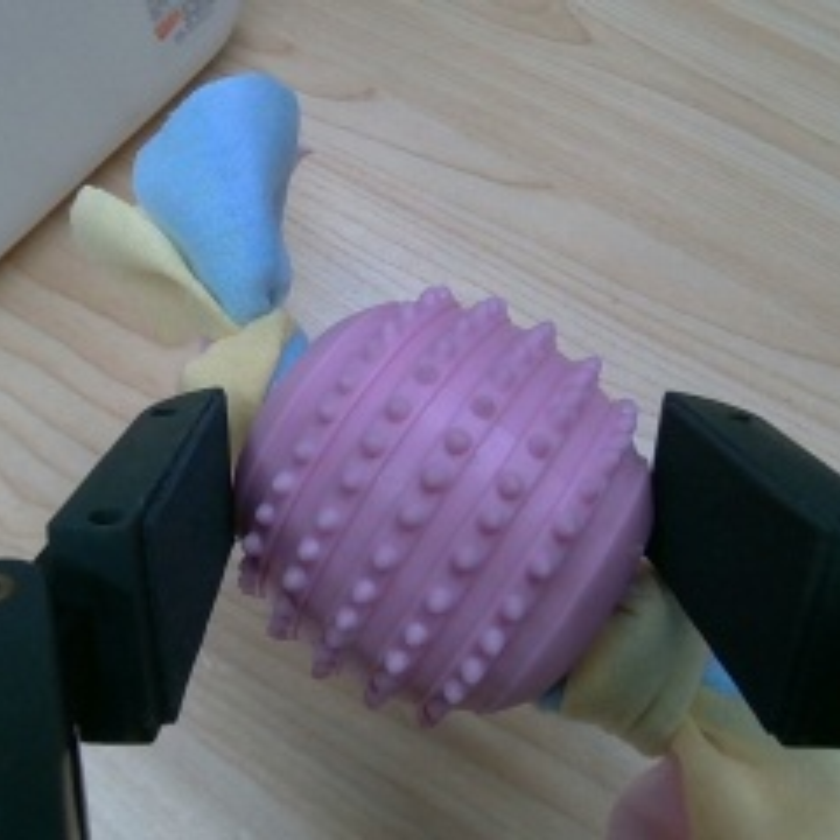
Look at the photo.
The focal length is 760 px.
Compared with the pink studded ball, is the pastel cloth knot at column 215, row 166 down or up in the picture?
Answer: up
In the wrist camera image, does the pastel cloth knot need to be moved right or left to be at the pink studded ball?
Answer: right
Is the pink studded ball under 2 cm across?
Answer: no
